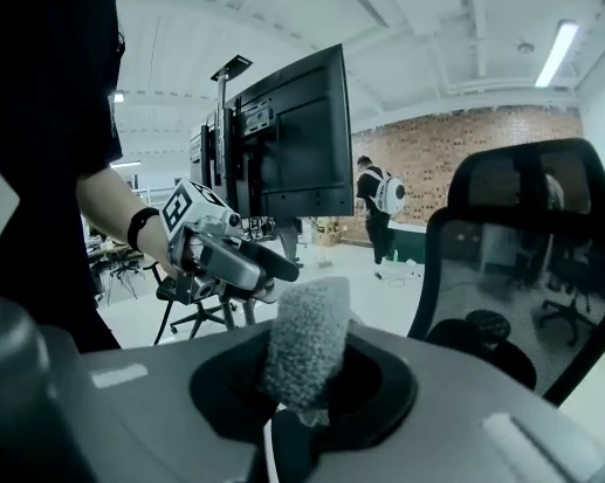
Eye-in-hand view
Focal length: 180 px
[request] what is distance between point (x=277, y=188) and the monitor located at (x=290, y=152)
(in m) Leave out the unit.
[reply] 0.16
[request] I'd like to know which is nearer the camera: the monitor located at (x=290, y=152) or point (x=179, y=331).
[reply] monitor located at (x=290, y=152)
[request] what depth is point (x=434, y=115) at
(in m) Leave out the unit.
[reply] 2.08
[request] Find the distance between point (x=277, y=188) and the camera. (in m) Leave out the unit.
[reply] 0.71
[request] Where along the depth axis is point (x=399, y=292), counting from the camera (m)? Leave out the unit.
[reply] 1.86
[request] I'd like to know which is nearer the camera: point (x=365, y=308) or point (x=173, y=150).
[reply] point (x=365, y=308)
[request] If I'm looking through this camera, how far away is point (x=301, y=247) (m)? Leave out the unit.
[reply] 4.03
